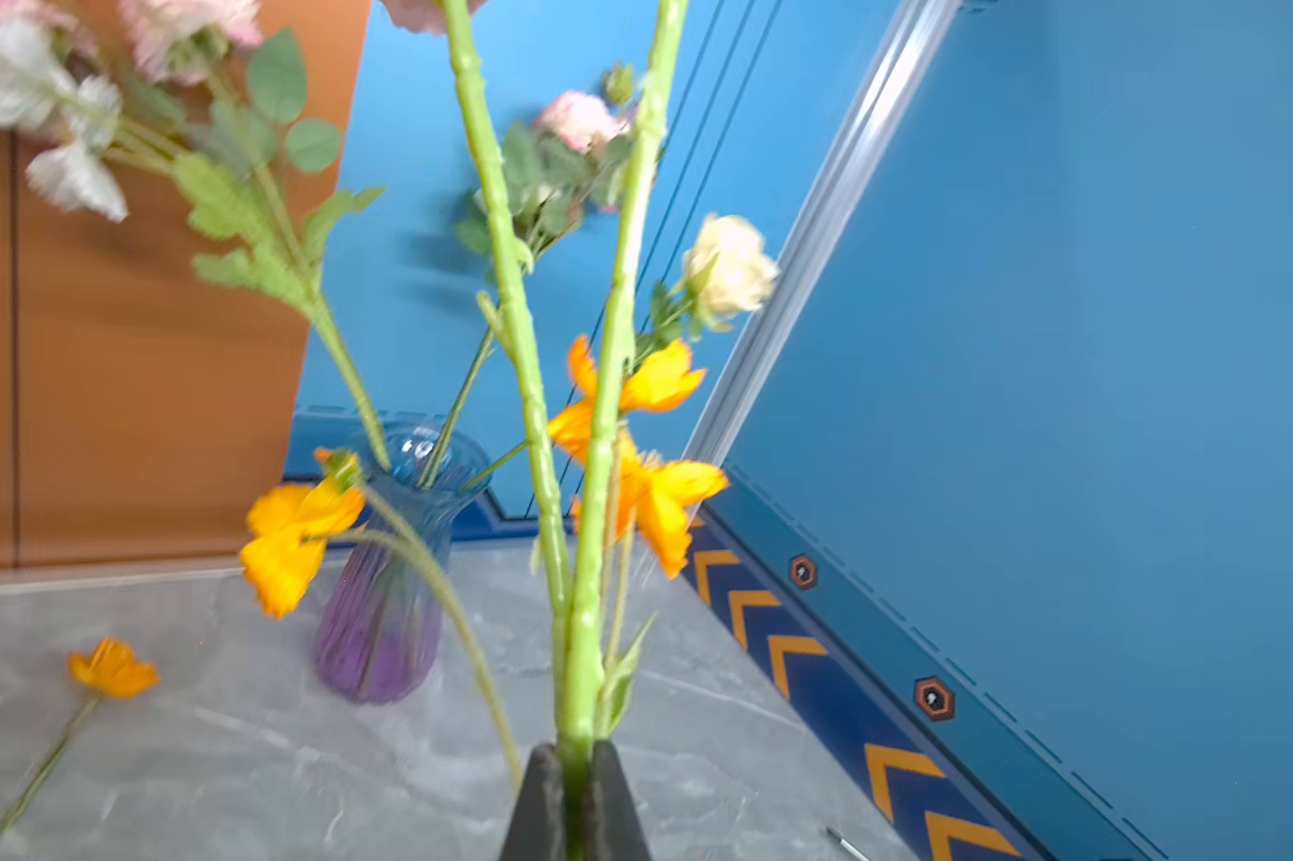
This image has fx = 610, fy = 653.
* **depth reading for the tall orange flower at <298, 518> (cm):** 32.4
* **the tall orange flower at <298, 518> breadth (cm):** 4.4
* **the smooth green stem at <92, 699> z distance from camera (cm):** 45.3
